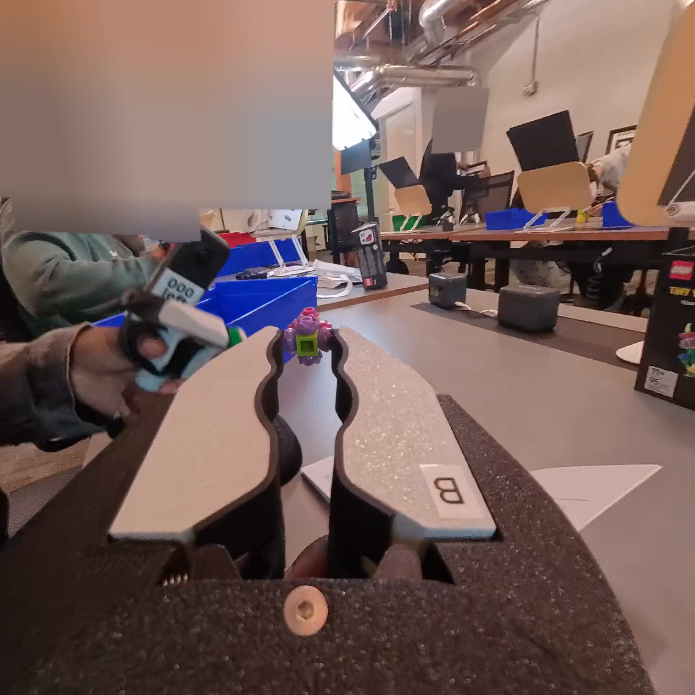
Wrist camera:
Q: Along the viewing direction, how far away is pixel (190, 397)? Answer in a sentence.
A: Its depth is about 89 mm.
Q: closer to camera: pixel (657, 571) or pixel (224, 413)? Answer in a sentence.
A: Pixel (224, 413) sits closer.
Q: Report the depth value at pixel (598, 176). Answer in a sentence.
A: That's 2158 mm.
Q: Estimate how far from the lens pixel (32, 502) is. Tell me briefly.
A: Approximately 343 mm.
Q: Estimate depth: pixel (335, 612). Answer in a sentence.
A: The camera is 49 mm from pixel (335, 612).
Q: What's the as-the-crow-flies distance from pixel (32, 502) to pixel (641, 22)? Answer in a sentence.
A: It's about 5662 mm.
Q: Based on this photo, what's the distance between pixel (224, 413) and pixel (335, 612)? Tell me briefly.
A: About 50 mm.
